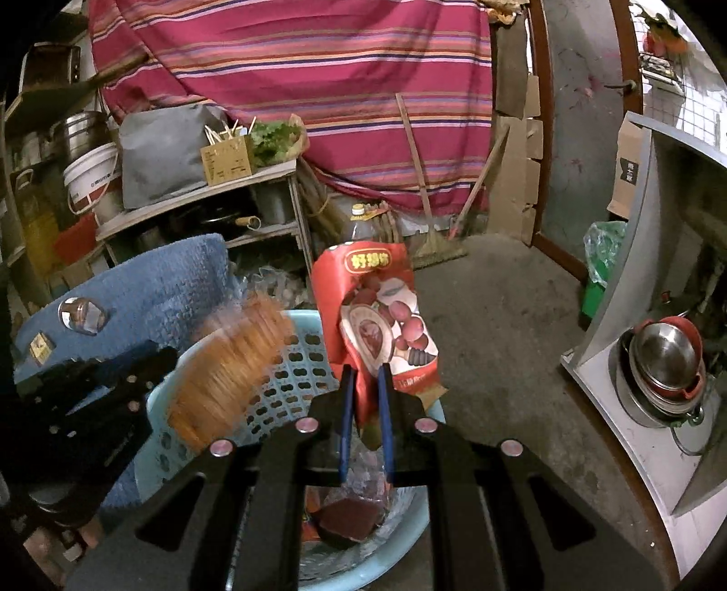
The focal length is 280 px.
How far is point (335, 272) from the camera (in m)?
0.132
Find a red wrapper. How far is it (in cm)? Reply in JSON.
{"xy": [372, 321], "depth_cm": 13.4}
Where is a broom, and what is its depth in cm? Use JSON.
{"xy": [437, 249], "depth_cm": 128.8}
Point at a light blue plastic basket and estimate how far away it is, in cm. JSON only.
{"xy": [301, 376], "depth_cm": 30.8}
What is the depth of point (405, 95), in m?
1.028
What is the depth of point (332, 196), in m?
1.180
